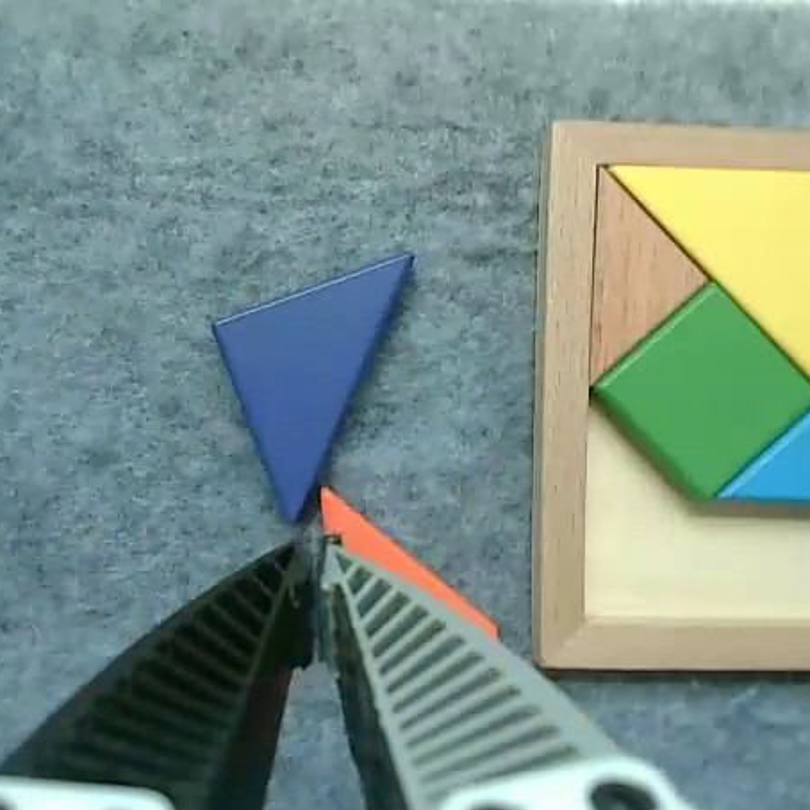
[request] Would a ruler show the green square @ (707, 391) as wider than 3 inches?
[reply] no
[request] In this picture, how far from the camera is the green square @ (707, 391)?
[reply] 6.8 inches
